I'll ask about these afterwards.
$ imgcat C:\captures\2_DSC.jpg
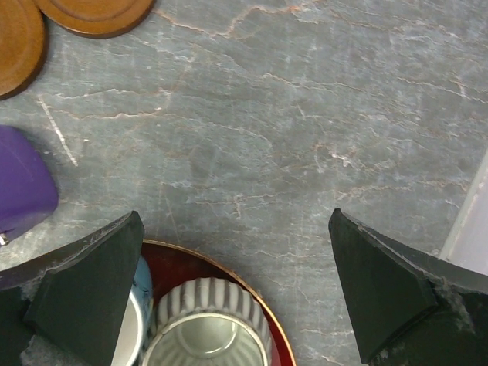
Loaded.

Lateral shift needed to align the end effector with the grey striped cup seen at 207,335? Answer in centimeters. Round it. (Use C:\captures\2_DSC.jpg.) left by 3 centimeters
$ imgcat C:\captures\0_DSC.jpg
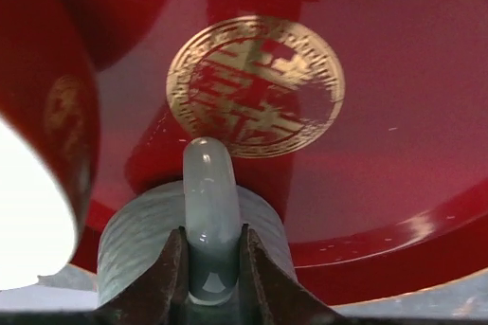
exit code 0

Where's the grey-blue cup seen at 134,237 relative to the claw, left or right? left
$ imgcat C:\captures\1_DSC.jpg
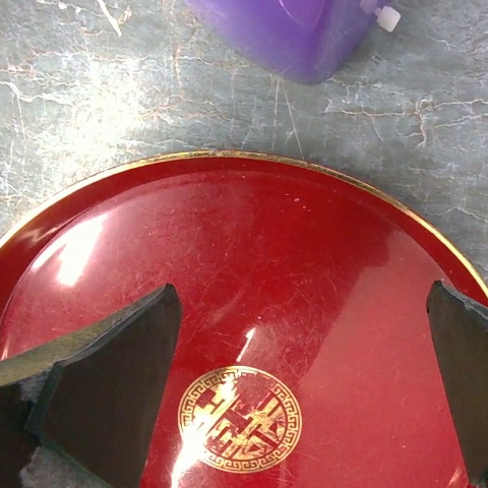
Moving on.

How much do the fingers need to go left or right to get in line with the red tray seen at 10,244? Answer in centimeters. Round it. left by 13 centimeters
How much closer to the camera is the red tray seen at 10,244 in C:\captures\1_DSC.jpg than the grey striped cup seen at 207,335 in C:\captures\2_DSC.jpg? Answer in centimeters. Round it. 10 centimeters
